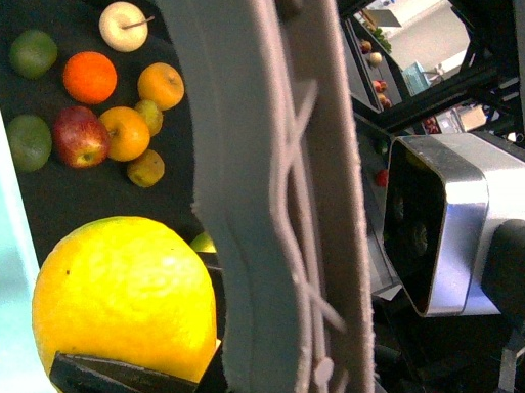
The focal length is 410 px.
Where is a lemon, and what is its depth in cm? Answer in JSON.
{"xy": [124, 291], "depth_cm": 11.1}
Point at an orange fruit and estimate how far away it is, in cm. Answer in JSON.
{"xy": [89, 73], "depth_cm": 59.5}
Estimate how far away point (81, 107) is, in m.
0.562
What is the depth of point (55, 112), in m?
0.588
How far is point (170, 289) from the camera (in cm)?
11.4
